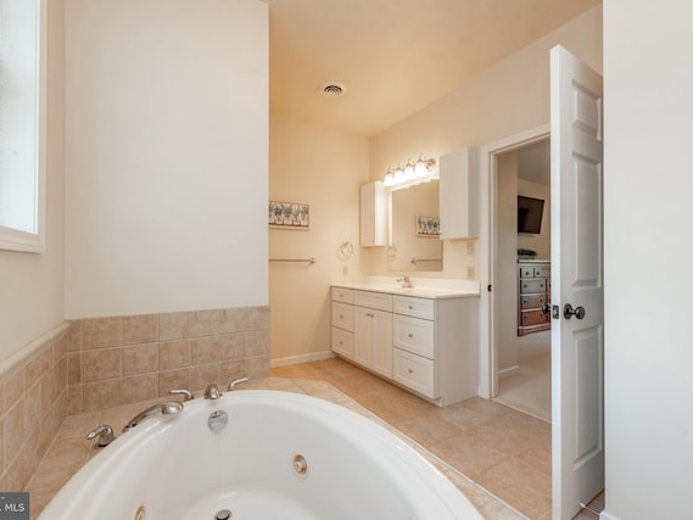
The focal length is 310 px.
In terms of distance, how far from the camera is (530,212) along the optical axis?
5113 mm

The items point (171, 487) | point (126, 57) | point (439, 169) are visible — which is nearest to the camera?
point (171, 487)

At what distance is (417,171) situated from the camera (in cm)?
314

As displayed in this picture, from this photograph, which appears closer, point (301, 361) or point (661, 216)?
point (661, 216)

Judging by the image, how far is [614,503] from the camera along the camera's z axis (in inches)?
48.2

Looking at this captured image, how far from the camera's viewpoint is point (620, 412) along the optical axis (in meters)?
1.22

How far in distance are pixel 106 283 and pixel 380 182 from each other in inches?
111

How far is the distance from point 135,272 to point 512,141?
8.63 feet

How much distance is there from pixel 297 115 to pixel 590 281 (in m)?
2.96

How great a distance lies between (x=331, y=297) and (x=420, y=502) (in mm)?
2765

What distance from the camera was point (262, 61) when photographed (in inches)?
68.8

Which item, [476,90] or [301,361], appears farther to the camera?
[301,361]

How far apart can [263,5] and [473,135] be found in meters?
1.86

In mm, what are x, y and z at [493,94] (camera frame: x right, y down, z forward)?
(1184, -1339, 2539)

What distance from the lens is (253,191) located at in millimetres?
1699

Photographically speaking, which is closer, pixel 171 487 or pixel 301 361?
pixel 171 487

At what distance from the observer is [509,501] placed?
1.43 m

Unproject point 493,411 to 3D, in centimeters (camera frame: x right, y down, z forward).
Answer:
(108, 111, 231)

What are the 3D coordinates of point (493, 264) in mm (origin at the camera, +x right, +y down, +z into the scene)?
(1185, 40, 2542)

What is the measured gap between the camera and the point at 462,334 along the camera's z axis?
2488mm

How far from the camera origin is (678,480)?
1083 mm

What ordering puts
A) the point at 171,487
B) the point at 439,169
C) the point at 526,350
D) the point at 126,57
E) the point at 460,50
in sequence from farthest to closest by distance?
the point at 526,350
the point at 439,169
the point at 460,50
the point at 126,57
the point at 171,487

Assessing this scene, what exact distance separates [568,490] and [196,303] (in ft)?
6.02
